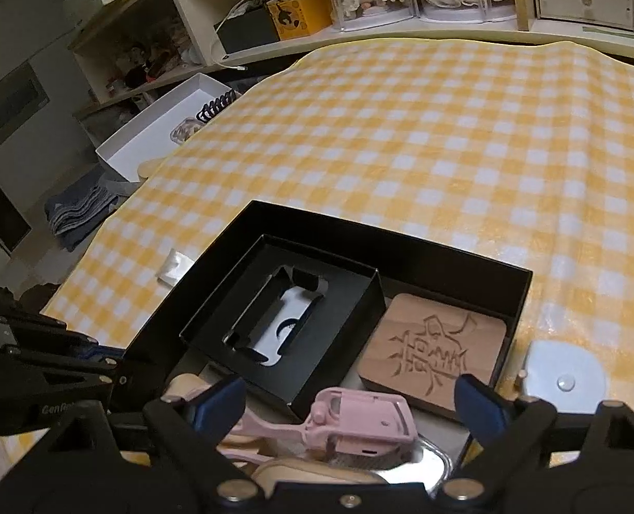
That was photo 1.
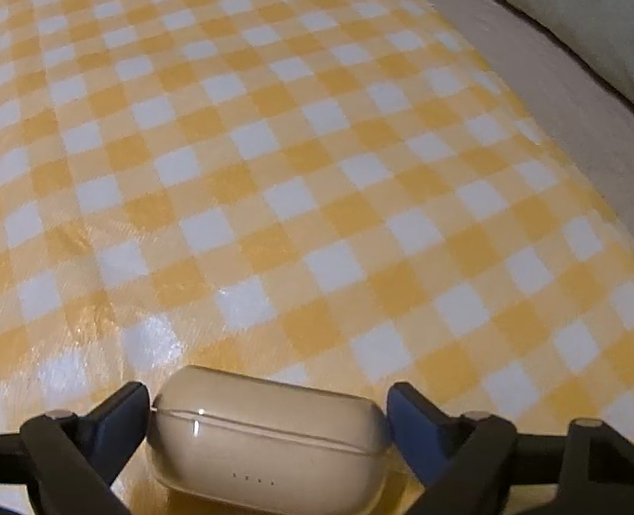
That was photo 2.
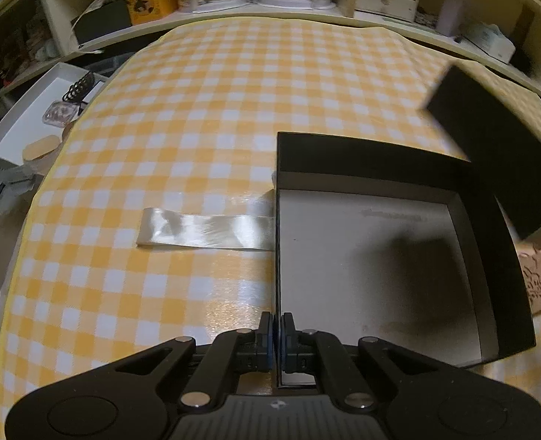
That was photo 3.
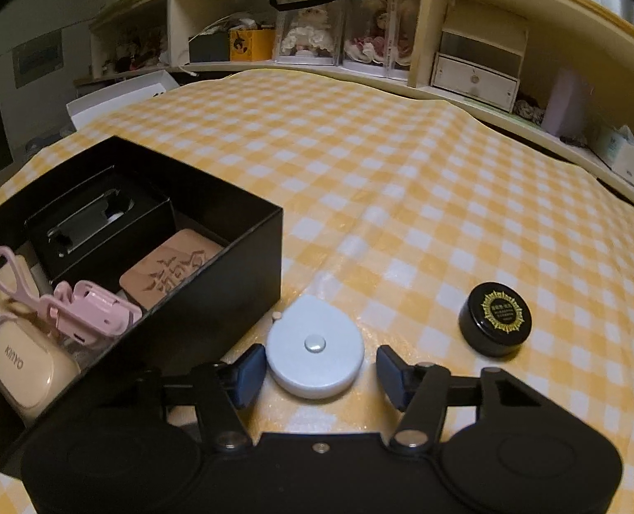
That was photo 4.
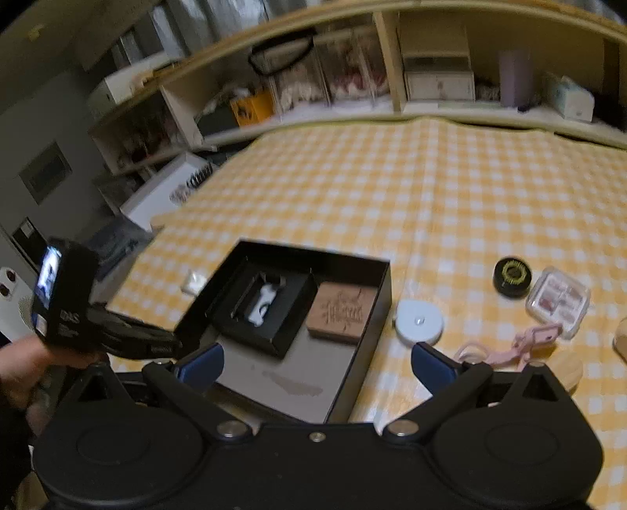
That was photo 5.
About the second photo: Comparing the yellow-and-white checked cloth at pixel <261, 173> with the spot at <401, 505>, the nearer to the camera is the spot at <401, 505>.
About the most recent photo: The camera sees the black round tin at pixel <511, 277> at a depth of 28.0 cm.
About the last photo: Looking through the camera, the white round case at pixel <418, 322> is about 28.9 cm away.
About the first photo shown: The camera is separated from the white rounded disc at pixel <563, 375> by 17.5 cm.
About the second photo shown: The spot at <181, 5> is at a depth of 29.1 cm.
